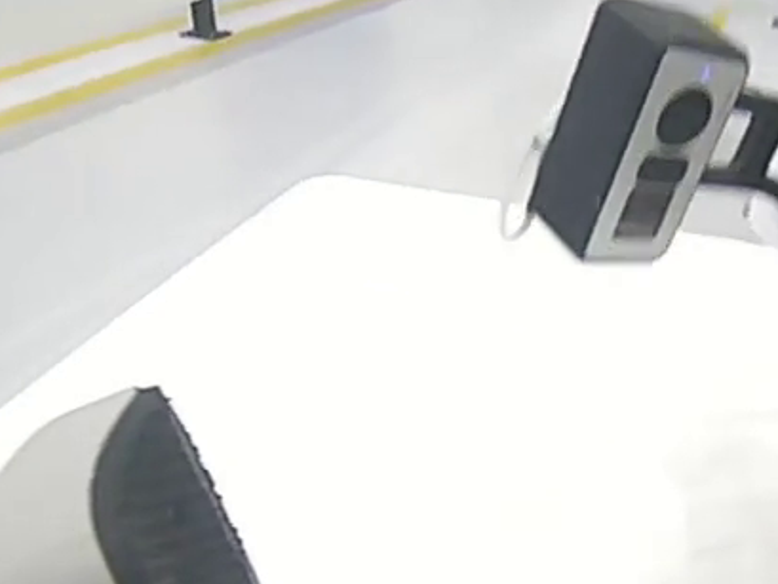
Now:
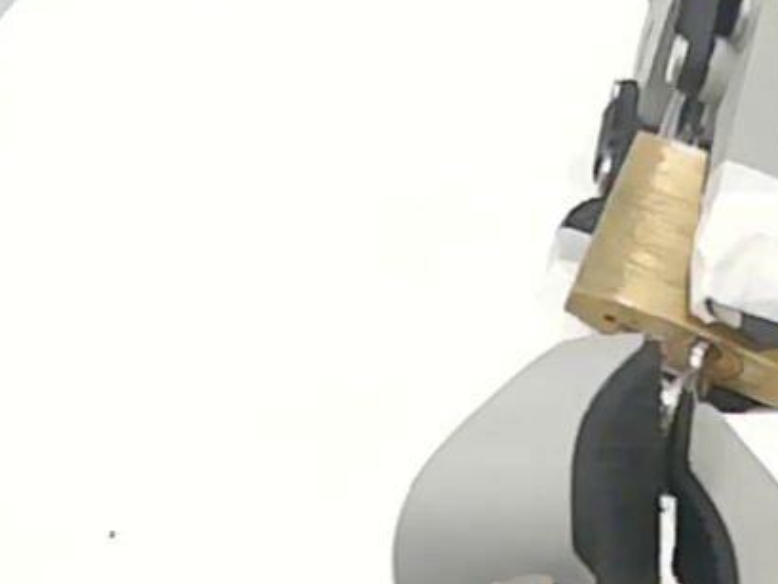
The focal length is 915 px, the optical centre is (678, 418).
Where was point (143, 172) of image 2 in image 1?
[283, 427]
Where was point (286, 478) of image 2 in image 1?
out of view
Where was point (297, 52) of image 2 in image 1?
[420, 350]
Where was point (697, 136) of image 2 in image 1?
out of view
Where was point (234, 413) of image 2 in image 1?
out of view
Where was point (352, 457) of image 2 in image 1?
out of view
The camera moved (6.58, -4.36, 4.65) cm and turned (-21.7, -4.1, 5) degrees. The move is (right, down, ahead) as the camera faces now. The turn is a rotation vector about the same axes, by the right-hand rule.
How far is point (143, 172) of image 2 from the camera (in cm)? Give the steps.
In image 1: (283, 427)
Lens distortion: too large to triangulate
Depth ≈ 41.1 cm
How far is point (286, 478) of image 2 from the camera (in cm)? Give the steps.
In image 1: out of view, so can't triangulate
Depth ≈ 32.3 cm
